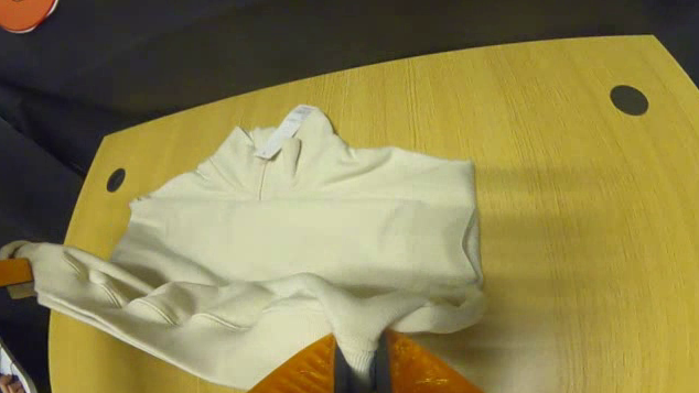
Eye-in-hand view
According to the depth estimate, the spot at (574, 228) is 303 mm from the camera.
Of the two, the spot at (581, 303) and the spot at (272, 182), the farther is the spot at (272, 182).
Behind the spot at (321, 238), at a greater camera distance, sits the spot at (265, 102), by 162 mm.
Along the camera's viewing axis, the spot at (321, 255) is 369 mm out.
